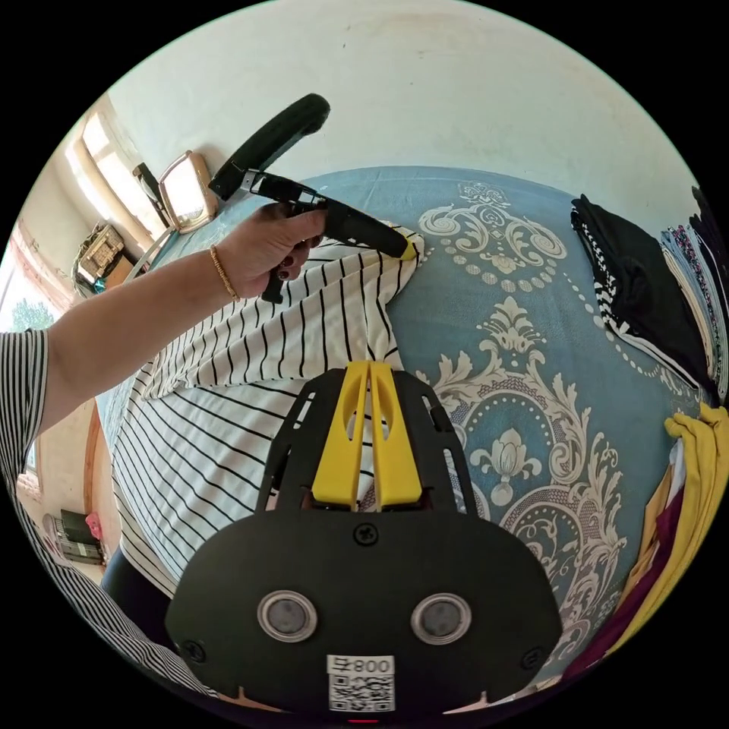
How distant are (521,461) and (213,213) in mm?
1261

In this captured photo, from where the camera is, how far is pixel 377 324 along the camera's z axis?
21.9 cm

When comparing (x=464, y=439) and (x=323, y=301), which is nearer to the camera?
(x=464, y=439)

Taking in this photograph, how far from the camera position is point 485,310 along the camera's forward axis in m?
0.216

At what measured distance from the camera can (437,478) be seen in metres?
0.063

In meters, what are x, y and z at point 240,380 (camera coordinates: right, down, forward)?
(-0.160, 0.011, 0.240)

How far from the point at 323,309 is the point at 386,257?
11.0 centimetres

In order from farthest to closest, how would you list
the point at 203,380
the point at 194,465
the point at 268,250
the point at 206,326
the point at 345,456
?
the point at 206,326 → the point at 203,380 → the point at 194,465 → the point at 268,250 → the point at 345,456

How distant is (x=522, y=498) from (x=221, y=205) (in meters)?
1.319

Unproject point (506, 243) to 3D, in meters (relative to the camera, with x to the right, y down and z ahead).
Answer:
(0.216, -0.200, 0.255)

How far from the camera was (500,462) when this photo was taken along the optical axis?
15.3cm

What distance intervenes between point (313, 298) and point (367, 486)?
0.223 m

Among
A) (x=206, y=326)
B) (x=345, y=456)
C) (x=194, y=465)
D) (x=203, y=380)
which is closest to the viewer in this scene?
(x=345, y=456)

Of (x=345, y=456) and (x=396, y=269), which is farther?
(x=396, y=269)

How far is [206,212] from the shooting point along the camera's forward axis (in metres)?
0.636

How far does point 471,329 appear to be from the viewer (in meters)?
0.210

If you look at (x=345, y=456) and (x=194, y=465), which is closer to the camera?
(x=345, y=456)

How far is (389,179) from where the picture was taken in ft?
1.329

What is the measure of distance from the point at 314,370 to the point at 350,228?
15.0 centimetres

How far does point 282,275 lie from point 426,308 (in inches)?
6.42

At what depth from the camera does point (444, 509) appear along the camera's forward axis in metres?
0.054

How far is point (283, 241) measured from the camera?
0.536 ft

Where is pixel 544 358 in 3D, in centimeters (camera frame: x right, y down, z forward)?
(18.6, -1.5, 18.0)
